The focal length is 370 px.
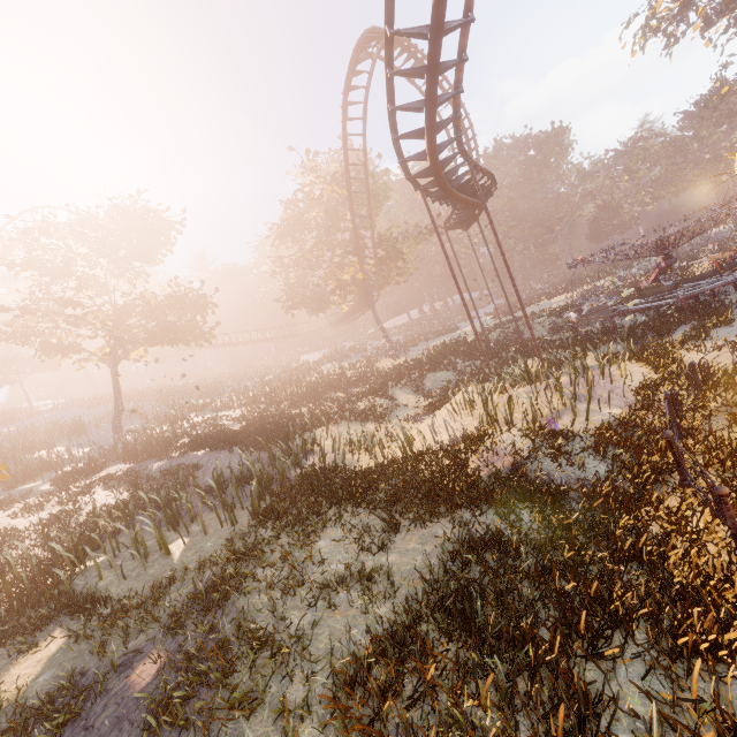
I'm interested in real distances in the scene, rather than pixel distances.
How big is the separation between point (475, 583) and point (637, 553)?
265 cm

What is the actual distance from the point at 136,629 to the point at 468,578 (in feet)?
19.9

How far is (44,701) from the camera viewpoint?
213 inches

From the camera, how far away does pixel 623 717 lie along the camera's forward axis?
344 cm

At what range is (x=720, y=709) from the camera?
3158 millimetres

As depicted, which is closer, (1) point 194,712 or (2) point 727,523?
(1) point 194,712

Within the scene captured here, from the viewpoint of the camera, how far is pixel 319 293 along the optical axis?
39.6 m

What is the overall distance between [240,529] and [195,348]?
43.6 metres

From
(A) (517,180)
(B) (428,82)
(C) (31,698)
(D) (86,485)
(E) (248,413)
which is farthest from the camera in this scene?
(A) (517,180)

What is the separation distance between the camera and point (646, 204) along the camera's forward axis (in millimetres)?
70812

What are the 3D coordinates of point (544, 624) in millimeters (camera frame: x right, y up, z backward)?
(2107, -3075, -4422)

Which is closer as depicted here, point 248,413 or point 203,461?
point 203,461

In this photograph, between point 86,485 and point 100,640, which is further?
point 86,485

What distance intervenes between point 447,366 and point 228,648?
67.1ft

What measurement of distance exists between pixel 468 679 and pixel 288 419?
1779cm

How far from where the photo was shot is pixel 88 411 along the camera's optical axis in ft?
128

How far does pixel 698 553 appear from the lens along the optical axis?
18.8ft

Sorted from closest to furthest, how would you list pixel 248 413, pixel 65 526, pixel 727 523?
pixel 727 523 → pixel 65 526 → pixel 248 413

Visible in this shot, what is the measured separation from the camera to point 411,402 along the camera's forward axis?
21.2 meters

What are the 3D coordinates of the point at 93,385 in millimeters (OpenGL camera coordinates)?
(-42599, -2590, -57156)

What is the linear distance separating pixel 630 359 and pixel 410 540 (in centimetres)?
1249

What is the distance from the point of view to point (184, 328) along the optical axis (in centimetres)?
2366

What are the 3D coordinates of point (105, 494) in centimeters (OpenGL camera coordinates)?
(-1134, -543, -1588)
